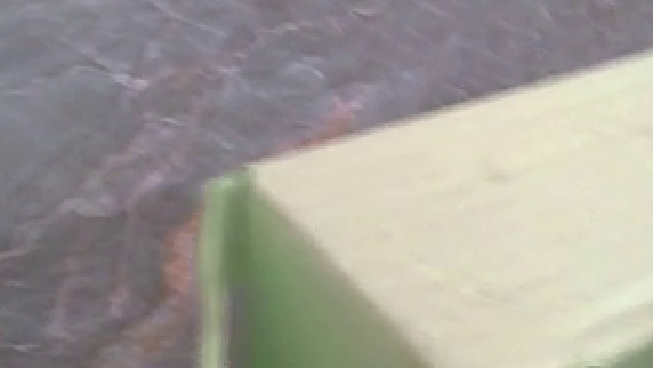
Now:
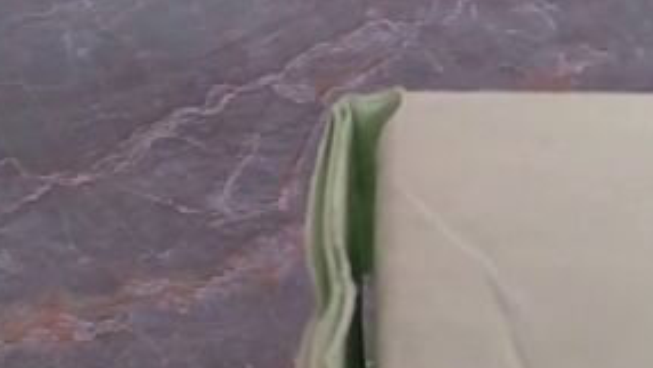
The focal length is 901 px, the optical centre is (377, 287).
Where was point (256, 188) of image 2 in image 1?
[87, 305]
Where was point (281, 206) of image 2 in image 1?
[115, 314]
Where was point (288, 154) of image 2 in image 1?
[108, 265]
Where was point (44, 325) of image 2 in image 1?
out of view
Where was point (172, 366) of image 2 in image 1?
out of view
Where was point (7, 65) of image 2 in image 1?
out of view
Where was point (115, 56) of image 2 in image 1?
out of view
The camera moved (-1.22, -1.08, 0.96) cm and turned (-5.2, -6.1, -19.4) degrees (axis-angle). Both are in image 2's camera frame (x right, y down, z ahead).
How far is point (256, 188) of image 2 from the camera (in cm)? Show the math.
In image 1: (87, 305)
Lens distortion: small
Without the rotation = (87, 305) rotated by (5.2, 6.1, 19.4) degrees = (210, 146)
Disparity in x = 210 − 256 = -46 px
Pixels from centre = 210 − 377 = -167 px
Depth = (focal length × move right − pixels from centre × move ahead) ÷ disparity = (901 × (-1.22) − (-167) × 0.96) ÷ (-46) = (-1099.22 − (-160.32)) ÷ (-46) = -938.9 ÷ (-46) = 20.4 cm
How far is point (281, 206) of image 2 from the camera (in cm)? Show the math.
In image 1: (115, 314)
Lens distortion: small
Without the rotation = (115, 314) rotated by (5.2, 6.1, 19.4) degrees = (233, 163)
Disparity in x = 233 − 281 = -48 px
Pixels from centre = 233 − 377 = -144 px
Depth = (focal length × move right − pixels from centre × move ahead) ÷ disparity = (901 × (-1.22) − (-144) × 0.96) ÷ (-48) = (-1099.22 − (-138.24)) ÷ (-48) = -960.98 ÷ (-48) = 20.0 cm
